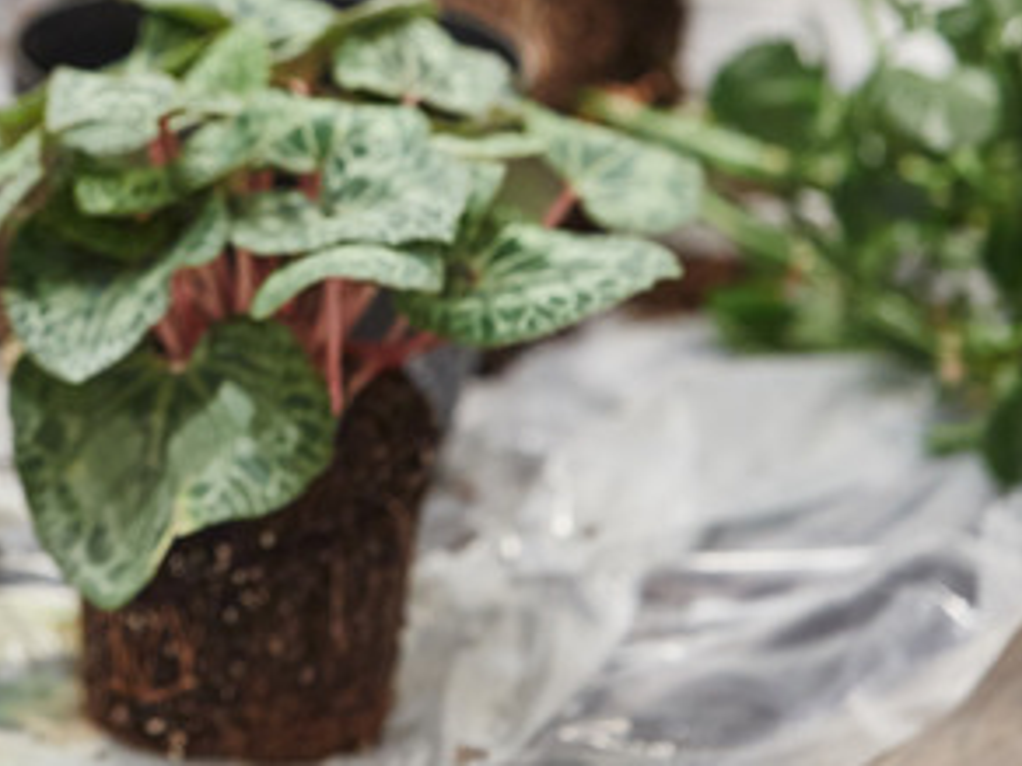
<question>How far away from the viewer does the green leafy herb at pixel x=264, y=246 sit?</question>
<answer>~1.24 meters.</answer>
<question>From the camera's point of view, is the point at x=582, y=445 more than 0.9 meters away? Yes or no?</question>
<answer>Yes.</answer>
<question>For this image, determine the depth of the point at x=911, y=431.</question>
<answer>~1.50 meters.</answer>
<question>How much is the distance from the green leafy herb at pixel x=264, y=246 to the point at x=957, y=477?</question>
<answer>~0.34 meters.</answer>
